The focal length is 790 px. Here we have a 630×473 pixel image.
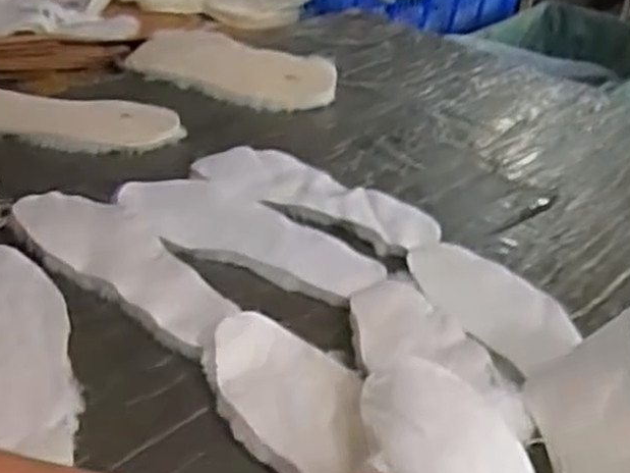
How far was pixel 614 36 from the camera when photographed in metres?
1.601

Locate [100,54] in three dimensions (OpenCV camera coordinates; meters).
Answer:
(-0.298, -0.253, 1.063)

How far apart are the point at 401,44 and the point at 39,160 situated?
591 millimetres

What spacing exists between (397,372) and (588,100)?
0.653 metres

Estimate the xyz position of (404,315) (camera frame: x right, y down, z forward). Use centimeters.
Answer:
(7.2, 6.2, 65.8)

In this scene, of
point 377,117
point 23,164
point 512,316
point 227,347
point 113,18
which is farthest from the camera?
point 113,18

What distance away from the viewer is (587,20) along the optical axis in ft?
5.323

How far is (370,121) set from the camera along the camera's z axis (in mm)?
1002

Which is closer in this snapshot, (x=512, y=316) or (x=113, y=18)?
(x=512, y=316)

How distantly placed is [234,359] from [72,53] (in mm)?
613

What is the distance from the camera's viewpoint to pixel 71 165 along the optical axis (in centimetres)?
87.7

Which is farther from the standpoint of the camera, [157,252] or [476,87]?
[476,87]

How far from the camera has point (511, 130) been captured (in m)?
0.998

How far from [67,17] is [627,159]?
2.502 ft

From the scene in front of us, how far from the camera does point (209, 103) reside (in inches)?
39.37

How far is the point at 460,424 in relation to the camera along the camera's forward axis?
523 millimetres

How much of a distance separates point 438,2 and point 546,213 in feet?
2.607

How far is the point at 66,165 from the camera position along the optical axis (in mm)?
878

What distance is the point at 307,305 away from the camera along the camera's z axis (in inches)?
27.54

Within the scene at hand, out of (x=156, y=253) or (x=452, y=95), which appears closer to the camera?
(x=156, y=253)

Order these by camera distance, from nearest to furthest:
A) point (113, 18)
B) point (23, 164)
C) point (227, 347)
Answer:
point (227, 347)
point (23, 164)
point (113, 18)

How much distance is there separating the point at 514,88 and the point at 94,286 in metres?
0.675

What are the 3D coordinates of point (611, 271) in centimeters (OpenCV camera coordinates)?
(27.8, 3.1, 78.0)
